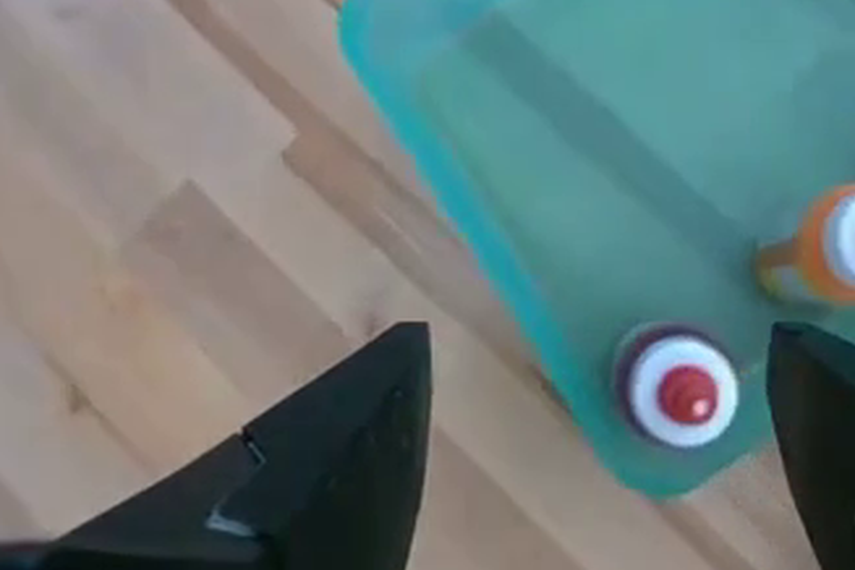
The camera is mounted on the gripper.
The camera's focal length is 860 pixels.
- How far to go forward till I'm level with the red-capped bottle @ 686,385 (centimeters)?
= 10
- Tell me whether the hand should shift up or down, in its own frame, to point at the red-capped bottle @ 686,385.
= down
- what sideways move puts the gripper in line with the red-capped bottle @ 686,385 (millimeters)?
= right 28
